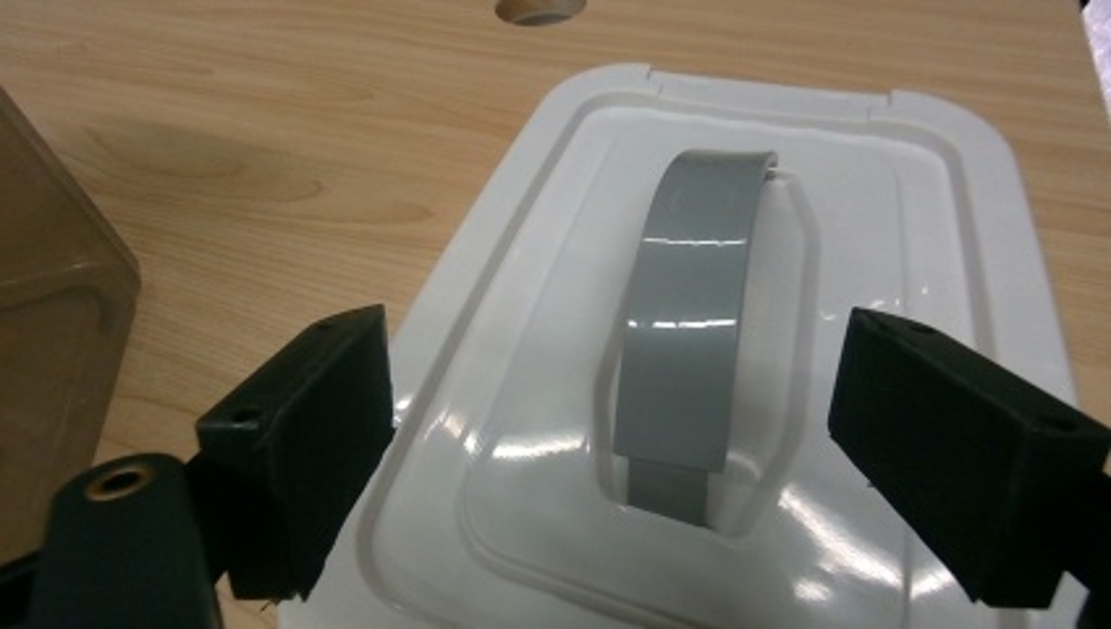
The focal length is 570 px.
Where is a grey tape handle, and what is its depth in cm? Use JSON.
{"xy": [677, 373], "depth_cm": 12.2}
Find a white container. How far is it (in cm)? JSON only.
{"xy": [496, 538], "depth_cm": 13.8}
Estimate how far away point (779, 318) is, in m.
0.170
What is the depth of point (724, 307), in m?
0.123
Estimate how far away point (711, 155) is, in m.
0.156
